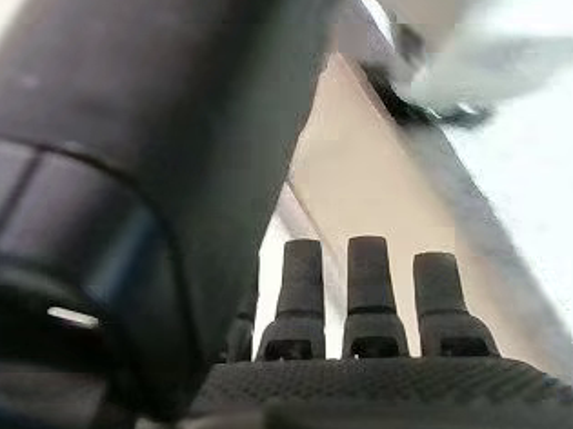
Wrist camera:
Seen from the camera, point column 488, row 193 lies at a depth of 0.556 metres.
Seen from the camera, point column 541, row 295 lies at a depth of 0.554 metres.
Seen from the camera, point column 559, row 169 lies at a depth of 0.537 metres.
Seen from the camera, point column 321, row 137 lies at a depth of 0.376 metres.
